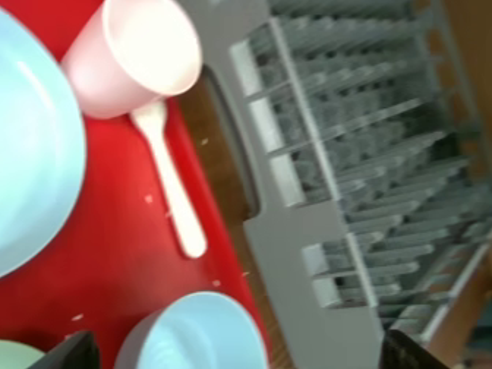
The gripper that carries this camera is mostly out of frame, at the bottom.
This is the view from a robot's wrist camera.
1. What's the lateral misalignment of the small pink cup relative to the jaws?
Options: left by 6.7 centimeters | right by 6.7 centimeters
left by 6.7 centimeters
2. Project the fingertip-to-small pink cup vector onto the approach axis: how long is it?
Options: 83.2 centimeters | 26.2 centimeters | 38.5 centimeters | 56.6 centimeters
26.2 centimeters
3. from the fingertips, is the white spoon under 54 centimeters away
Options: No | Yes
Yes
